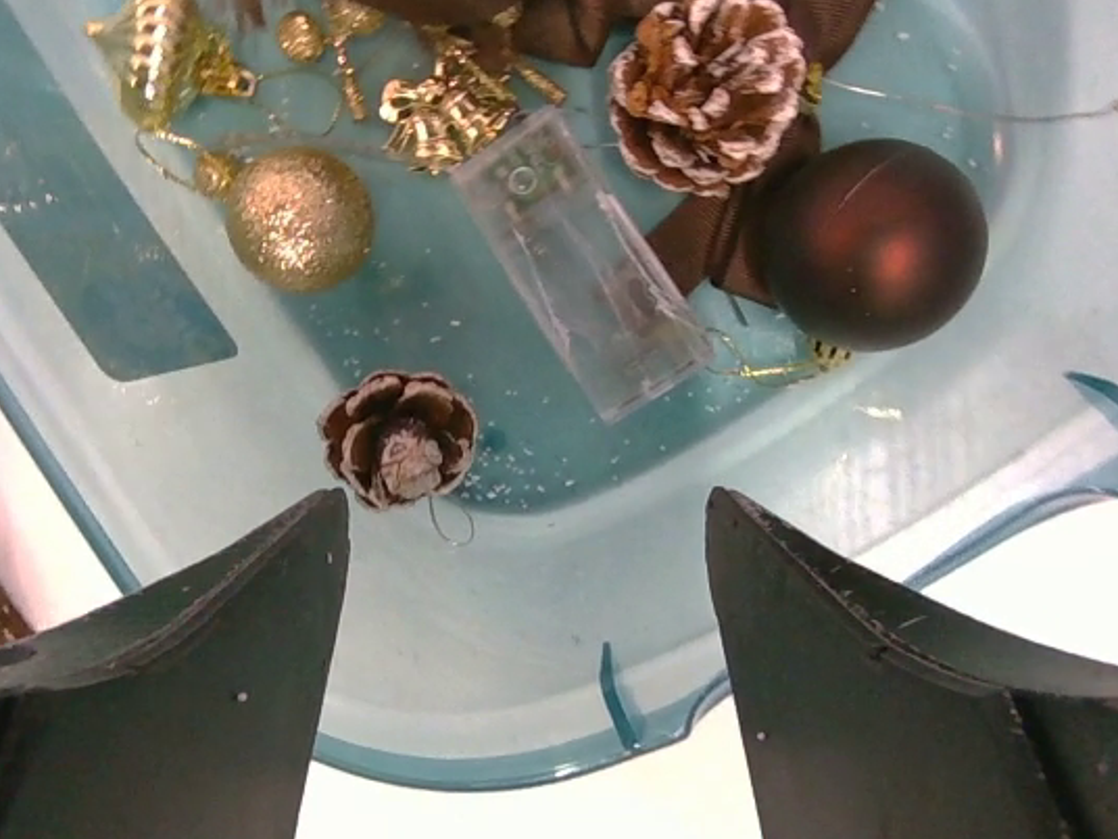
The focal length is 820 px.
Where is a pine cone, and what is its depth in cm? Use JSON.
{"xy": [703, 88], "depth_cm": 18.3}
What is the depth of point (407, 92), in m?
0.231
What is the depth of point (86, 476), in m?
0.265
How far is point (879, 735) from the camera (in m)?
0.076
